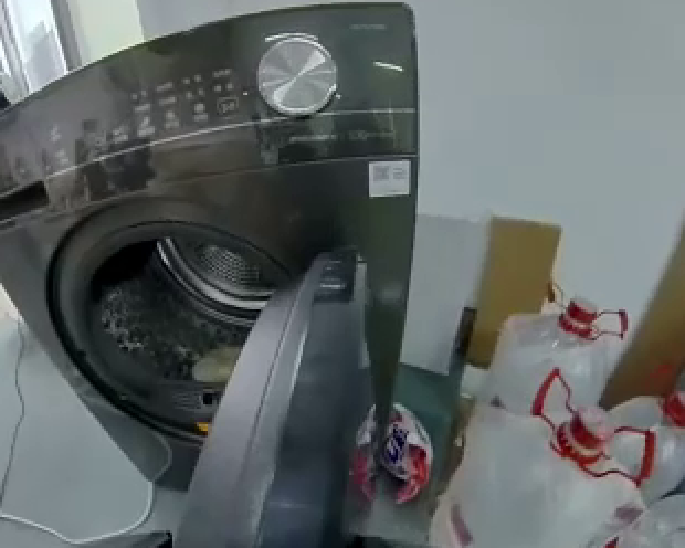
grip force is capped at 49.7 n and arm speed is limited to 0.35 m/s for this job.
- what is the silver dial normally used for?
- picking a cycle or setting
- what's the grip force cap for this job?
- the grip force is capped at 49.7 n.
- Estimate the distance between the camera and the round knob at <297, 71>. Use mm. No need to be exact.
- 272mm
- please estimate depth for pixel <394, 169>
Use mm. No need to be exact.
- 331mm
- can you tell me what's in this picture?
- a dark front-loading laundry machine with its door hanging open stands against a pale wall, with big clear plastic bottles and some cardboard beside it.
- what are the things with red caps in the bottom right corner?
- large clear plastic bottles
